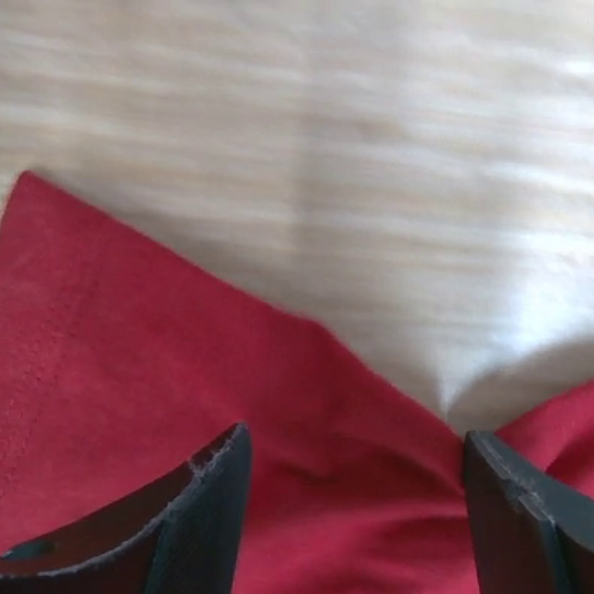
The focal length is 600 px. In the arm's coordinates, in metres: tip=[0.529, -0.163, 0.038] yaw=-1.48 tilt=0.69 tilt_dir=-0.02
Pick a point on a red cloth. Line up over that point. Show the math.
Red cloth: pixel (103, 355)
Where the gripper would land: (357, 422)
Error right in the image: about -0.067 m
Error up in the image: about 0.019 m
Image right, in the arm's axes = (cos(yaw), sin(yaw)) = (cos(-1.48), sin(-1.48)) = (0.091, -0.996)
Image up, in the arm's axes = (-sin(yaw), cos(yaw)) = (0.996, 0.091)
Move = error right * image right + error up * image up = -0.067 * (0.091, -0.996) + 0.019 * (0.996, 0.091) = (0.013, 0.068) m
New position = tip + move = (0.529, -0.163) + (0.013, 0.068) = (0.542, -0.095) m
Distance to move = sqrt(0.013^2 + 0.068^2) = 0.069 m
Lined up to begin with (within 0.02 m)? 0.069 >= 0.02, so no
